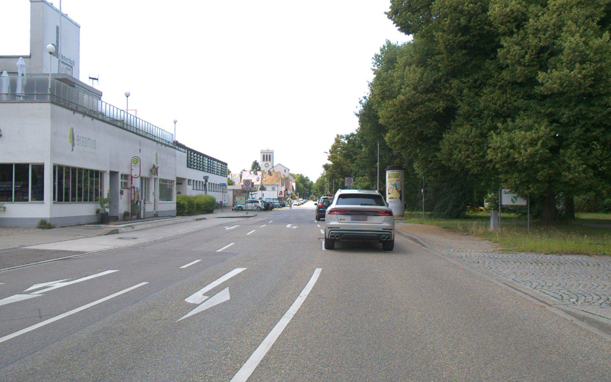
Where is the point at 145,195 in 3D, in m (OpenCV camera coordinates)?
(-10.28, 0.26, 35.04)

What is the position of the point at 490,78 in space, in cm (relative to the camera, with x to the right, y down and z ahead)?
(741, -431, 2182)

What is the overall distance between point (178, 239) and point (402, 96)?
10.5 meters

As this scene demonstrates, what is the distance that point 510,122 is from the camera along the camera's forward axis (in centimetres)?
2108

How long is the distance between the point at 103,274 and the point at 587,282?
9182mm

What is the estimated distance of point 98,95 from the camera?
33.1 metres

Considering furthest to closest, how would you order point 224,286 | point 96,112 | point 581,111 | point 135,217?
point 135,217, point 96,112, point 581,111, point 224,286

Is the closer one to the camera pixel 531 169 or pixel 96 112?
pixel 531 169

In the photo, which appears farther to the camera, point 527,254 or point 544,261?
point 527,254

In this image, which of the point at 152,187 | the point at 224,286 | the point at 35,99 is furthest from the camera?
the point at 152,187

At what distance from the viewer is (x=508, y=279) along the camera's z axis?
10.1 meters

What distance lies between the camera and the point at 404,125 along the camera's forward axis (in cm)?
2366

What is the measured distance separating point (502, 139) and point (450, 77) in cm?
456

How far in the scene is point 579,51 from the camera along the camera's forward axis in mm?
17799

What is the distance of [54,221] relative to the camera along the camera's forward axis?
22569 millimetres

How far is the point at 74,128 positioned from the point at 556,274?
69.0 feet

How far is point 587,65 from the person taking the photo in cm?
1765

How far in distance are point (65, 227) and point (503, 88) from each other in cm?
1857

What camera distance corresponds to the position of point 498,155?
19.7 m

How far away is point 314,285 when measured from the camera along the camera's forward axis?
29.8ft

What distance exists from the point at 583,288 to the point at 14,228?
20842mm

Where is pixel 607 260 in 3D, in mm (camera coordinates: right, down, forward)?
(7639, 1678, 13827)

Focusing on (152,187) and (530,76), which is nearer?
(530,76)
